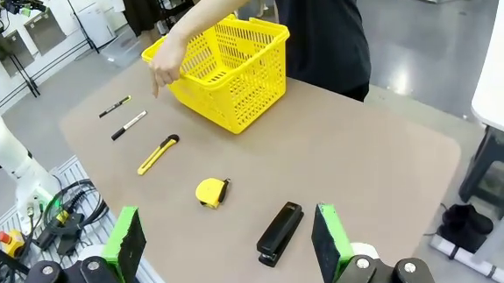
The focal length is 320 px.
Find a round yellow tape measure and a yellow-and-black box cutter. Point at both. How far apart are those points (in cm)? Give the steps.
Round yellow tape measure: at (209, 192), depth ≈ 64.6 cm
Yellow-and-black box cutter: at (158, 154), depth ≈ 80.5 cm
Difference across the image ≈ 15.2 cm
Depth difference = 80.5 - 64.6 = 15.9 cm
Distance = √(difference across the image² + depth difference²) = √(15.2² + 15.9²) = 22.0 cm
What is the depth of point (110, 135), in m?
0.952
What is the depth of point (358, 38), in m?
0.875
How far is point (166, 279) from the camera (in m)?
0.541
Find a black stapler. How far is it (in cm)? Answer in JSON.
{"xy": [280, 231], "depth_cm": 50.9}
